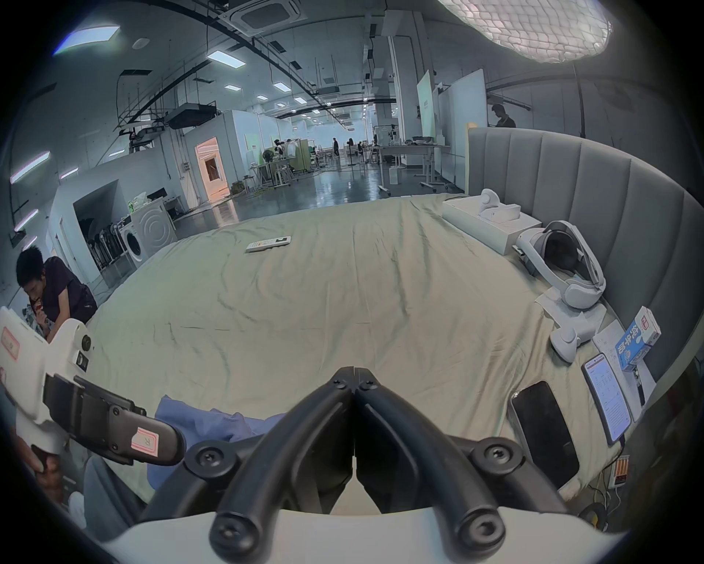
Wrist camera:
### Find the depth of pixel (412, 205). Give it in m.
approx. 0.832 metres

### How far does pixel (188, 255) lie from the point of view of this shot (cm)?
approx. 77.1 centimetres

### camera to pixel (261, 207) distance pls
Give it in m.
approx. 3.668 metres

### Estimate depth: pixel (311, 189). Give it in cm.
approx. 417.5 centimetres

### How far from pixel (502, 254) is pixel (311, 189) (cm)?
approx. 438.1 centimetres

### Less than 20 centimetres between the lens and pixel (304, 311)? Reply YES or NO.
NO

